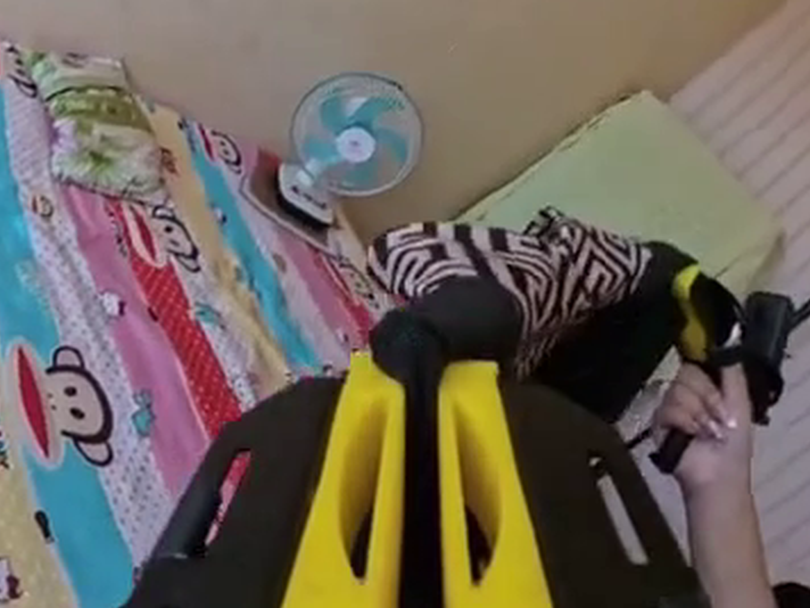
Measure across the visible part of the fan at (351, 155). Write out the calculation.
Real span ≈ 31.0 cm
Opposite edges: (312, 91), (375, 194)
Apparent span = sqrt((375 - 312)^2 + (194 - 91)^2) = 121 px
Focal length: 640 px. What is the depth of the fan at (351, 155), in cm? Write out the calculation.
Depth = focal length * real span / apparent span = 640 * 31.0 / 121 = 164.0 cm
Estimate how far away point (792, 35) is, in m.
2.232
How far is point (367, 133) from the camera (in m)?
1.528
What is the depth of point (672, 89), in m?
2.442
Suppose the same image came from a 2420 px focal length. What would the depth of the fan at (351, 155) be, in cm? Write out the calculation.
Depth = focal length * real span / apparent span = 2420 * 31.0 / 121 = 620.0 cm
